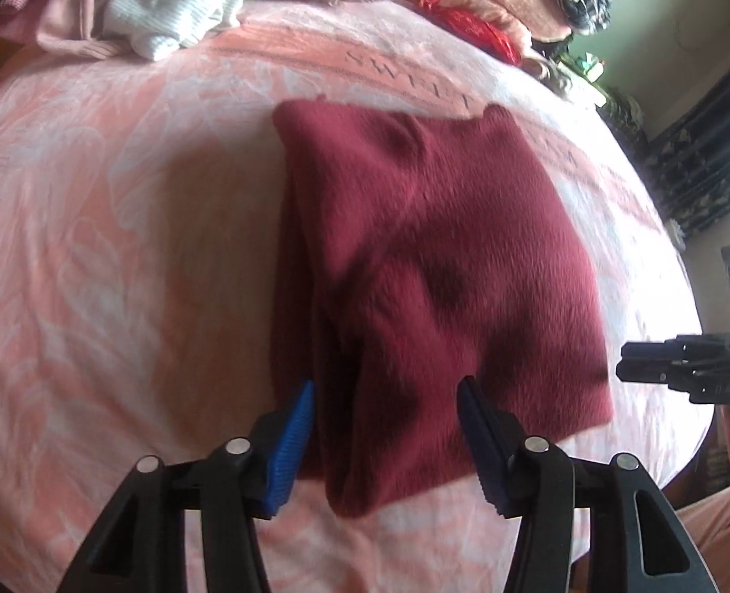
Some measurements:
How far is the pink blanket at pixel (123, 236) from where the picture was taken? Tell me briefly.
Estimated at 16.5 centimeters.
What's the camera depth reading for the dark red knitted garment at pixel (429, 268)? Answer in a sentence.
Its depth is about 15.8 centimeters.
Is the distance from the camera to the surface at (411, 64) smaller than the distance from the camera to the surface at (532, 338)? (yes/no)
no
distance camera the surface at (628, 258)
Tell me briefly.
38.1 centimeters, roughly.
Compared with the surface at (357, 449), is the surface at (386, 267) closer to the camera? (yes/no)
no
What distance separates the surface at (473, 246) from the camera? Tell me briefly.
Maybe 16.7 centimeters.
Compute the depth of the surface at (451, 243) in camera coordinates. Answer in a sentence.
The surface at (451, 243) sits about 16.6 centimeters away.
